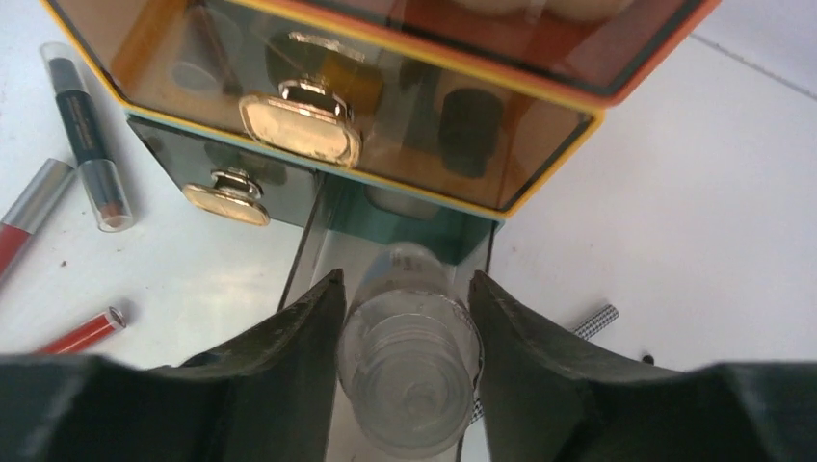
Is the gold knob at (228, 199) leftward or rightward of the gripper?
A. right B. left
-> B.
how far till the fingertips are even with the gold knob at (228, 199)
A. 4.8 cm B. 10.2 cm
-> A.
